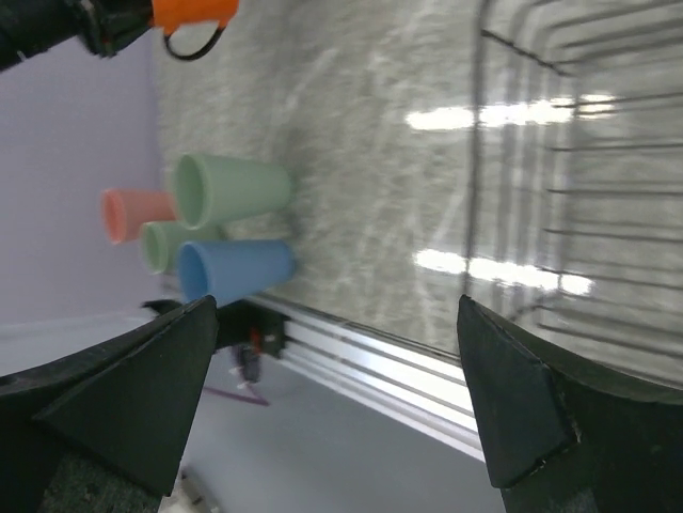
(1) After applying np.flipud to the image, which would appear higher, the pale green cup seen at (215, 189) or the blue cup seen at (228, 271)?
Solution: the blue cup
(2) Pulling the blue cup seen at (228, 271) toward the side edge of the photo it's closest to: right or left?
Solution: left
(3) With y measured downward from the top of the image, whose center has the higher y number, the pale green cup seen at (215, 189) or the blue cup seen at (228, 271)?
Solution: the blue cup
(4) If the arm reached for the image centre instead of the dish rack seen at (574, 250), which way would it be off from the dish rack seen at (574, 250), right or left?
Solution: left
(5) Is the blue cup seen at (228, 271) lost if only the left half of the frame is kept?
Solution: no
